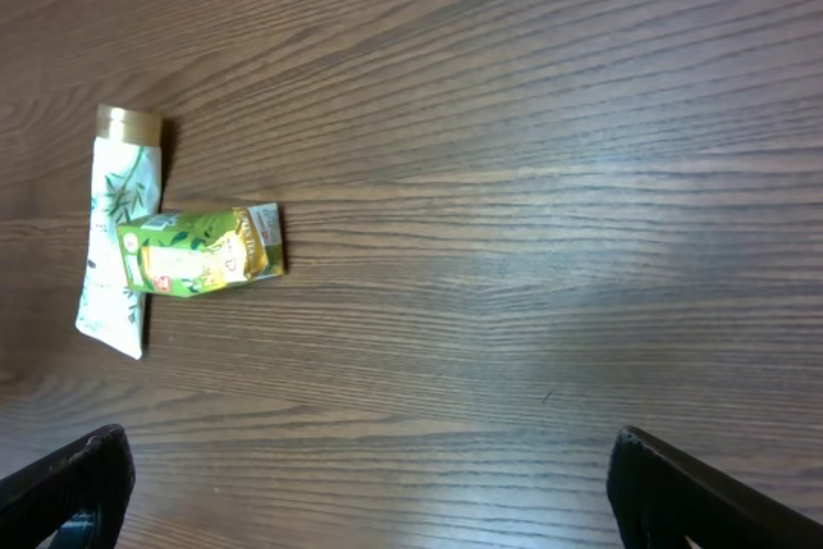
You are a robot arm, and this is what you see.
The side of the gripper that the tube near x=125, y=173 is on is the left.
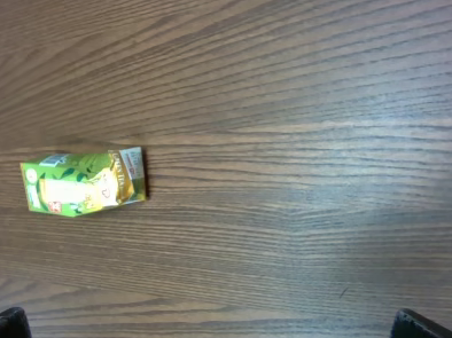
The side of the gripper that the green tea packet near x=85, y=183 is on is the left.
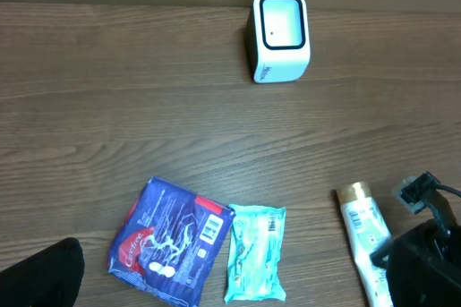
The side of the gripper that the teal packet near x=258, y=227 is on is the right.
